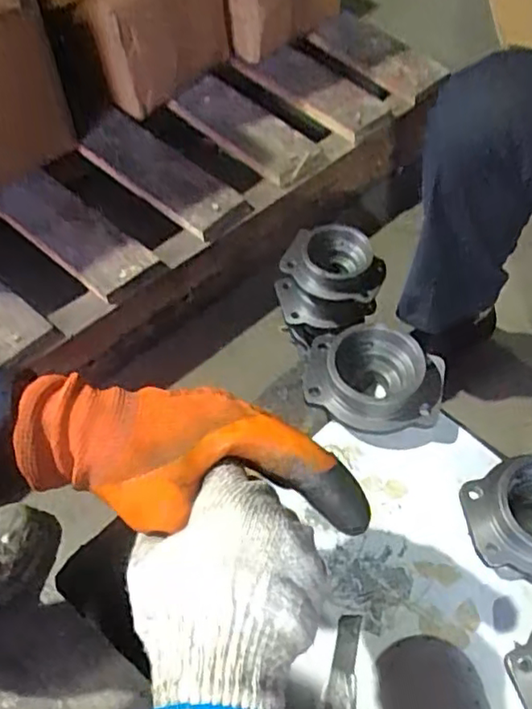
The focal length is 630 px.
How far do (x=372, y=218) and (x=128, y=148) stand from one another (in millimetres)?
422

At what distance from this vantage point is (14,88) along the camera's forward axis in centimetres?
87.8

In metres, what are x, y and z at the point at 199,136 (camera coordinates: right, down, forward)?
(-0.096, -0.320, 1.025)

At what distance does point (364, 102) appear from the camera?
3.216 feet

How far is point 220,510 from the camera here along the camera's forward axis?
0.940 feet

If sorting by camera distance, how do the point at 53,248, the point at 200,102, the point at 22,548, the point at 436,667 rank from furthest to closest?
the point at 200,102
the point at 53,248
the point at 22,548
the point at 436,667

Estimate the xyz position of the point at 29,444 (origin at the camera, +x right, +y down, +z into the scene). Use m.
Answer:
(-0.112, 0.044, 0.308)

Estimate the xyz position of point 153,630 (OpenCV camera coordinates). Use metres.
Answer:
(-0.050, 0.123, 0.269)

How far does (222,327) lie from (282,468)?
655 mm

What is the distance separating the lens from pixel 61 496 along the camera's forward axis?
807mm

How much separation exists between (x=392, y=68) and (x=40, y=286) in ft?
2.177

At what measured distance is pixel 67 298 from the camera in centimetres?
87.0

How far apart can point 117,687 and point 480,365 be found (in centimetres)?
66.1

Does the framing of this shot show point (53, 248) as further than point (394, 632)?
Yes

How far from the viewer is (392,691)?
43.4 centimetres

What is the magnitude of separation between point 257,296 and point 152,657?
0.732m

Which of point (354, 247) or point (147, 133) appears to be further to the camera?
point (147, 133)

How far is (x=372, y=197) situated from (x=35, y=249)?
0.539 m

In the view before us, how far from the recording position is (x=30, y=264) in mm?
891

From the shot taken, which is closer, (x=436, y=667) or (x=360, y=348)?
(x=436, y=667)

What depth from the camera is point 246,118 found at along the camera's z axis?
102.6 cm

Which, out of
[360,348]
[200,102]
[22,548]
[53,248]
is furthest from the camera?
[200,102]

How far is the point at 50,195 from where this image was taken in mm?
923
